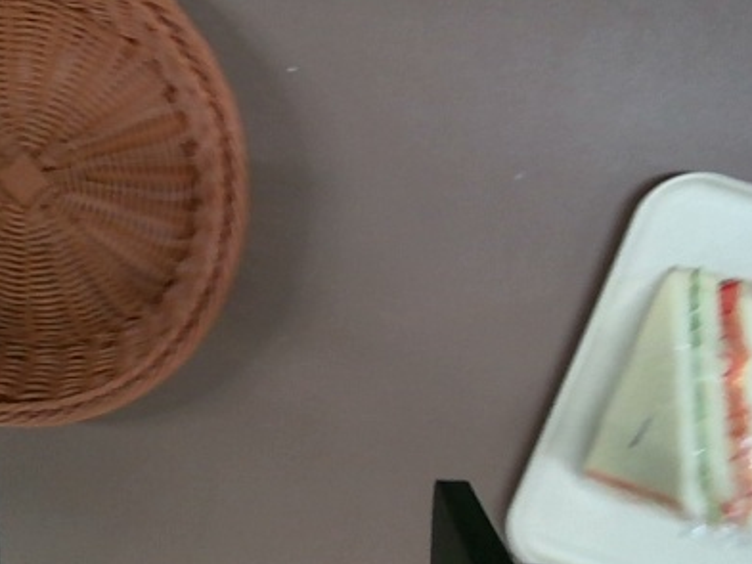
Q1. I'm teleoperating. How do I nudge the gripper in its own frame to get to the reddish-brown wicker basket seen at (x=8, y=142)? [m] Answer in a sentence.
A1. Using the gripper's own axes, the move from the fingertips to the reddish-brown wicker basket is 0.150 m left, 0.070 m up and 0.310 m forward.

